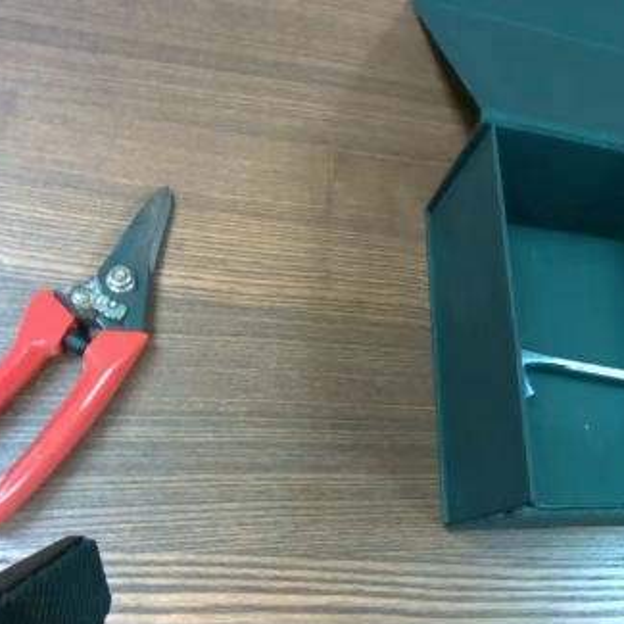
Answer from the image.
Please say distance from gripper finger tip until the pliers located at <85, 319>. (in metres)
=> 0.227
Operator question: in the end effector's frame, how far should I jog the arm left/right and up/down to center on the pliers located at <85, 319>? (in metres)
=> left by 0.137 / down by 0.036
